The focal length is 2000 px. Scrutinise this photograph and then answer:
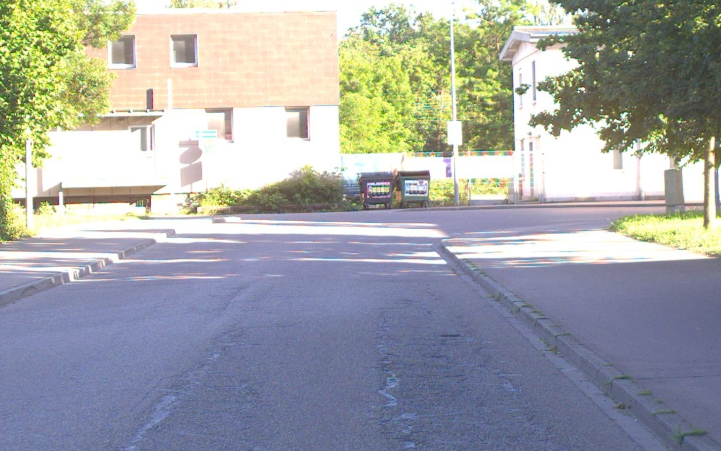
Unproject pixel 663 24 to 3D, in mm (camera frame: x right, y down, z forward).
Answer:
(4634, -3053, 30505)

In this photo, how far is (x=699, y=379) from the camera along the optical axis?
14212 mm

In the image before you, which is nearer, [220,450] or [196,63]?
[220,450]

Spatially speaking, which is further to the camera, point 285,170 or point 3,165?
point 285,170

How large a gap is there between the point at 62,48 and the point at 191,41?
1199 inches

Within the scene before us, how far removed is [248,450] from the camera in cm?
1146

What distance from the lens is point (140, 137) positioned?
247 ft

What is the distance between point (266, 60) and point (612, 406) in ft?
206

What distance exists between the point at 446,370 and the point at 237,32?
60361 millimetres

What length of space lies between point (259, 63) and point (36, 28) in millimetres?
32189

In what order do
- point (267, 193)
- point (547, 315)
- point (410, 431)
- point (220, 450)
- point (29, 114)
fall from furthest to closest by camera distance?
point (267, 193) > point (29, 114) > point (547, 315) > point (410, 431) > point (220, 450)

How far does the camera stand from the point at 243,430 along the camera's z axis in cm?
1245

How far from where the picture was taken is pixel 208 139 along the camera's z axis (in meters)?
75.7

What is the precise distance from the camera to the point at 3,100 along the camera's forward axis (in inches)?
1713

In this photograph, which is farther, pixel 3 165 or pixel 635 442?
pixel 3 165

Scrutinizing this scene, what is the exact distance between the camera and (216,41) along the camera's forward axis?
249ft

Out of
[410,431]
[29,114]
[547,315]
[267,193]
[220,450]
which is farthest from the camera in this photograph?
[267,193]

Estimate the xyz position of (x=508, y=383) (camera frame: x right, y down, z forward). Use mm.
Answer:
(1131, 1197, 15291)

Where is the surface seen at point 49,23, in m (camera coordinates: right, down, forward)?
(-6.85, -4.42, 44.00)

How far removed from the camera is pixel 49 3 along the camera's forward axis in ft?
147

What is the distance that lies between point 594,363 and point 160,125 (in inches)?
2376

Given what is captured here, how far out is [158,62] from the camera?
75.3 meters

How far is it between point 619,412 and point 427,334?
6741mm
